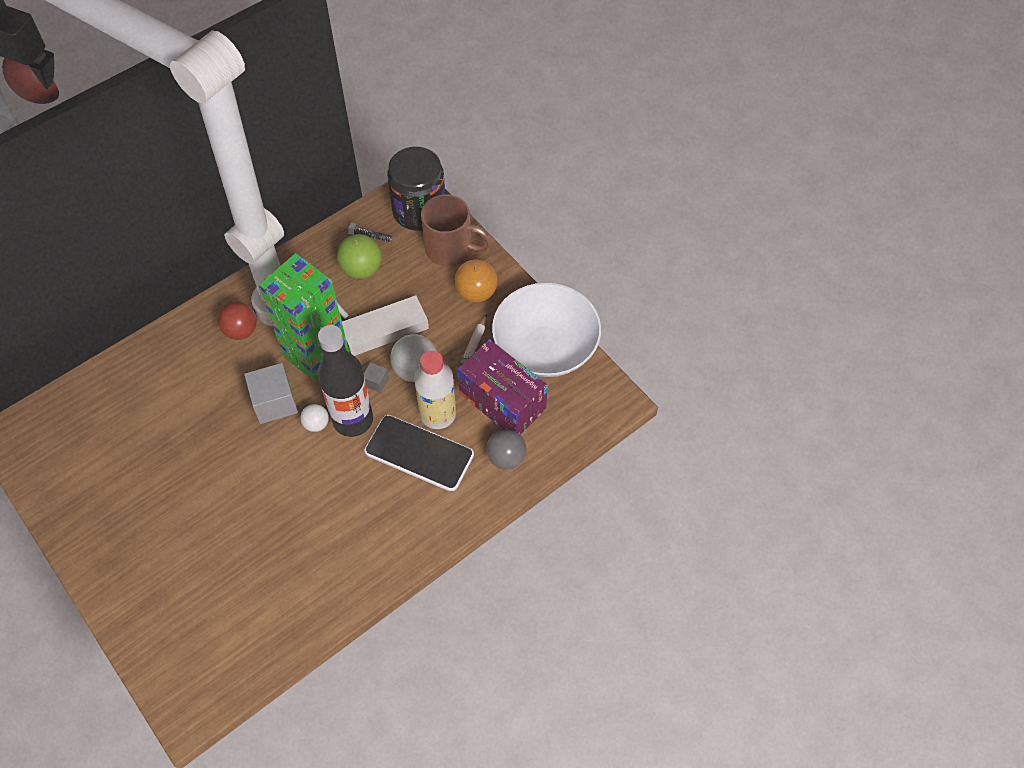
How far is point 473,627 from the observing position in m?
2.211

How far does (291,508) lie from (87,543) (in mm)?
279

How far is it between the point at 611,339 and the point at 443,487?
3.639 ft

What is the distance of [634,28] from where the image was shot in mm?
3046

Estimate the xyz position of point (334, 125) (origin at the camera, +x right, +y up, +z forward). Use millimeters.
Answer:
(-329, 479, 2005)

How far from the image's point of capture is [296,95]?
1.885 metres

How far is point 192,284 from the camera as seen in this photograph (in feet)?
6.775

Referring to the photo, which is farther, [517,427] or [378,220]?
[378,220]

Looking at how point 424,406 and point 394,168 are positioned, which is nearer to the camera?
point 424,406

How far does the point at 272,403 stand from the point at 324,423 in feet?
0.256

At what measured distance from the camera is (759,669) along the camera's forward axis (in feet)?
7.123

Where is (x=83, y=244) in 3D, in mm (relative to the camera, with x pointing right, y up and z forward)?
(-716, 233, 1810)

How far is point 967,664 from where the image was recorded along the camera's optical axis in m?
2.178

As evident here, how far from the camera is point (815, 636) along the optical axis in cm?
220.4

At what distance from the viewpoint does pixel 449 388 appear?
1.487m

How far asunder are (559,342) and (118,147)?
0.764 metres

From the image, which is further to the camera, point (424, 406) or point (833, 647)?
point (833, 647)
